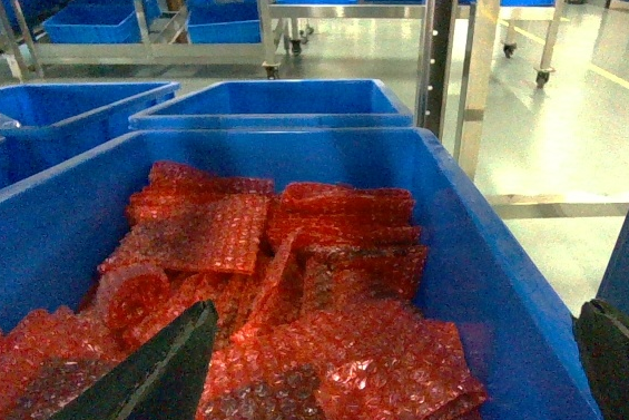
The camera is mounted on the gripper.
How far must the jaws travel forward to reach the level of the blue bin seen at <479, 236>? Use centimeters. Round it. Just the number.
14
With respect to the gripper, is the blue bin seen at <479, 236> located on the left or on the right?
right
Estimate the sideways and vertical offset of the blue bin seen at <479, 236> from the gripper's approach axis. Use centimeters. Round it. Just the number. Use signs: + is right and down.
[6, 7]
